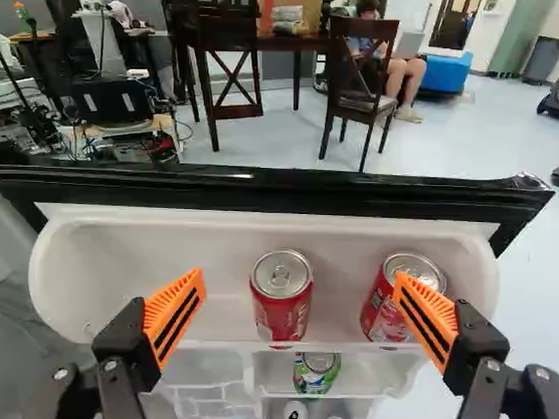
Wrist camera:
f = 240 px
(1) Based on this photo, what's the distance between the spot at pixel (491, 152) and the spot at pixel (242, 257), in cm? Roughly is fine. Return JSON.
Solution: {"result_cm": 281}
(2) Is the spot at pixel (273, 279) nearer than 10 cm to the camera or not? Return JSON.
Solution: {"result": false}
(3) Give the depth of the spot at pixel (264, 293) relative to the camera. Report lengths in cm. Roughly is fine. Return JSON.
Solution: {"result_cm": 19}
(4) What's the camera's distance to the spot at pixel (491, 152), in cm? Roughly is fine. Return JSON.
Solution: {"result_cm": 209}
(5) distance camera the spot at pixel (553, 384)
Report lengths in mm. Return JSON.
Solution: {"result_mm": 79}
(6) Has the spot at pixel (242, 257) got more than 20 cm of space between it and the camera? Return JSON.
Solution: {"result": true}
